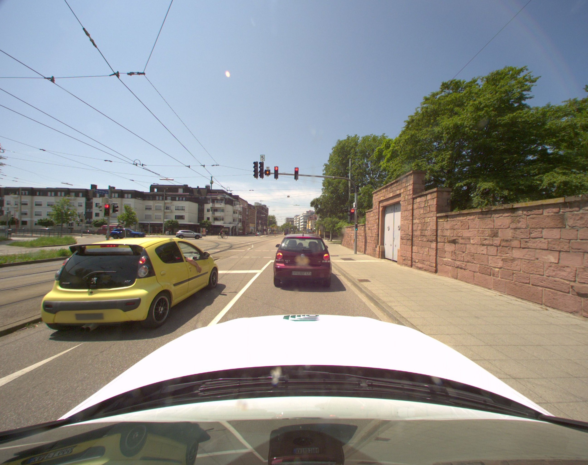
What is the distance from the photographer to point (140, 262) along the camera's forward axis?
137 inches

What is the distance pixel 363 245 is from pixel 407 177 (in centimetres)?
733

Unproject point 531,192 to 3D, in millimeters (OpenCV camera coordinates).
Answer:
(11804, -1942, 11118)

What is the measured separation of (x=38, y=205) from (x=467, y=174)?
97.5 meters

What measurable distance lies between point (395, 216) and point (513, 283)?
258 inches

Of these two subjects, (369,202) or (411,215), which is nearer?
(411,215)

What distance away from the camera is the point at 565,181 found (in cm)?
966

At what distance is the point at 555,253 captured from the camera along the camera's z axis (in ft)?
13.0

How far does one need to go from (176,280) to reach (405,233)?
28.3ft

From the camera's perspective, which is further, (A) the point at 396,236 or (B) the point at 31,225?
(B) the point at 31,225

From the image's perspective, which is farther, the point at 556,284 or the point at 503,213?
the point at 503,213

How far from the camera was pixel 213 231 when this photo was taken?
2810 inches

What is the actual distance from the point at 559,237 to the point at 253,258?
11114 millimetres

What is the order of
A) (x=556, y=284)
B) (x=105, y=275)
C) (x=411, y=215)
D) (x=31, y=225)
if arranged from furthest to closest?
1. (x=31, y=225)
2. (x=411, y=215)
3. (x=556, y=284)
4. (x=105, y=275)

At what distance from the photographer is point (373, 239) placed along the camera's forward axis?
13212 millimetres

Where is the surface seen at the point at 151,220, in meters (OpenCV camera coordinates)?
(-43.65, -3.21, 65.61)

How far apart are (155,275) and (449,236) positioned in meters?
7.62

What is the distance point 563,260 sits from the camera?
3826 millimetres

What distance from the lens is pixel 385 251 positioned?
40.1 feet

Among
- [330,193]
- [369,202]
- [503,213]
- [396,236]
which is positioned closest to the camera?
[503,213]

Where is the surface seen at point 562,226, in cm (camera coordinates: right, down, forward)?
(462, -8, 385)

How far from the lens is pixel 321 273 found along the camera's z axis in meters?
5.84

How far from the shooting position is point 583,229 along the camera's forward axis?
358 centimetres
